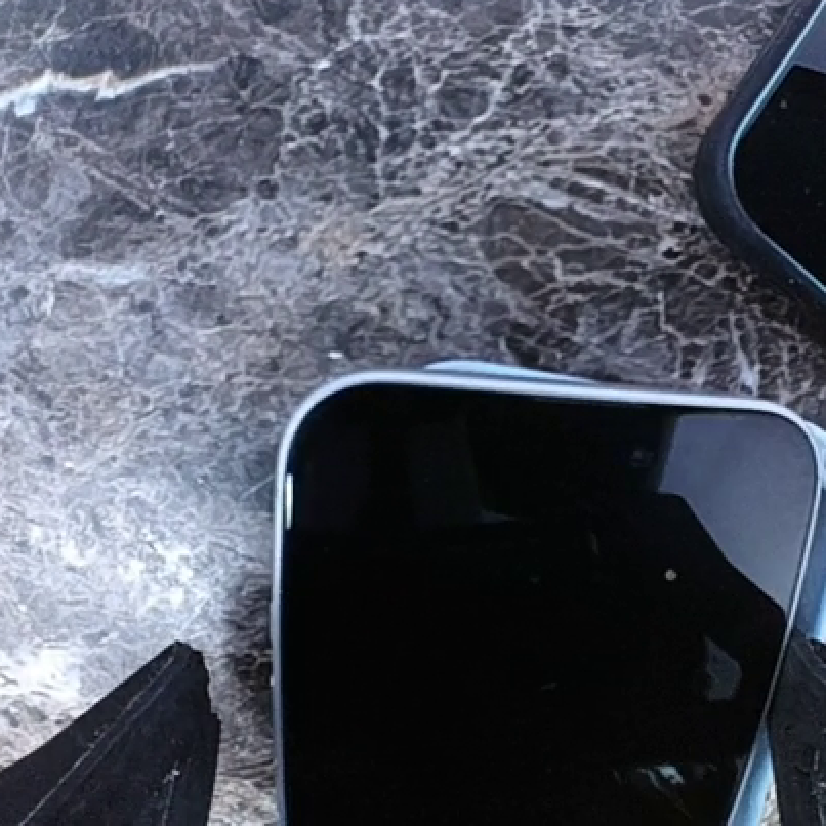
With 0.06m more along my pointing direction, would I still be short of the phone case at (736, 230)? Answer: nope
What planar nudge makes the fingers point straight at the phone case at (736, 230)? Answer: 0.035m to the right, 0.059m up
